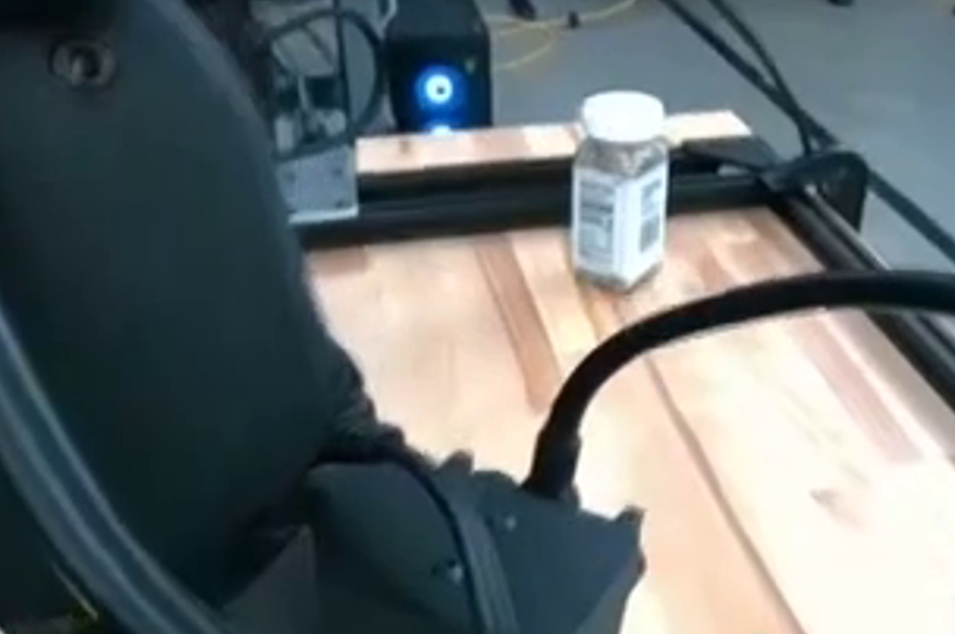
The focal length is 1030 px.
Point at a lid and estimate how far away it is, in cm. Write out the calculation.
Location: (620, 114)
Endpoints: (582, 117), (664, 117)
Apparent size = 664 - 582 = 82 px
Real size: about 4.6 cm
Depth = focal length * real size / apparent size = 1030 * 4.6 / 82 = 57.8 cm
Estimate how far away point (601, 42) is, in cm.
377.3
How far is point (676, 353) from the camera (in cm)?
55.9
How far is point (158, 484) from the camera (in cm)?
10.0
